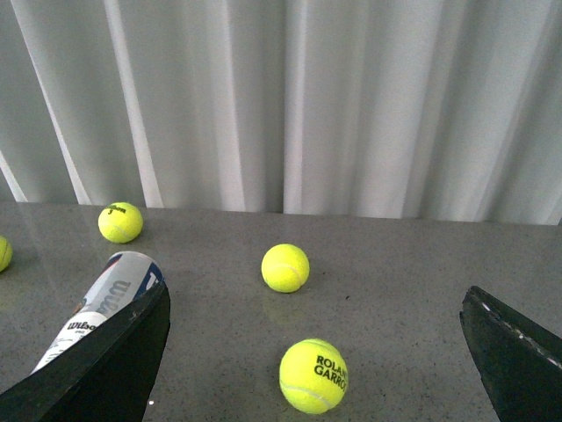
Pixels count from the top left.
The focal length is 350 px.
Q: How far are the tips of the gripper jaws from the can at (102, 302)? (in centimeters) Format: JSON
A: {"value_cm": 29.8}
